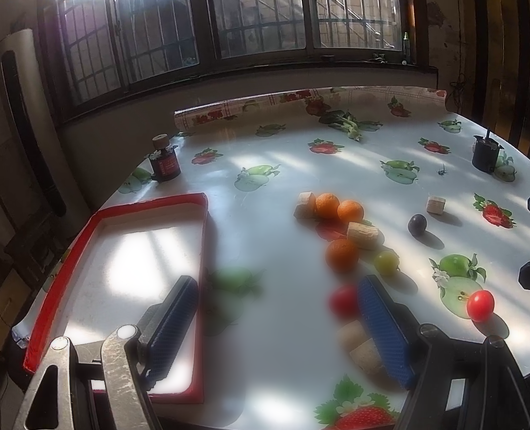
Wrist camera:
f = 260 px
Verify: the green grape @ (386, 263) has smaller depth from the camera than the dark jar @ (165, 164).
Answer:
yes
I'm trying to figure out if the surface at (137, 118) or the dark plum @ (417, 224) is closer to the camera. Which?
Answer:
the dark plum @ (417, 224)
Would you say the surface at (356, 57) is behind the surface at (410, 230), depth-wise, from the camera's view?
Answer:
yes
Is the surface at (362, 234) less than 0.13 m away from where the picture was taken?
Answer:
no
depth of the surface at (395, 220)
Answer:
0.319 m
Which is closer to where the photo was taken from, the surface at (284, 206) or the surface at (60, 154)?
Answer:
the surface at (284, 206)
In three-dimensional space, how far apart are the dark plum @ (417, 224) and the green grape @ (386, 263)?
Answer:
0.082 m
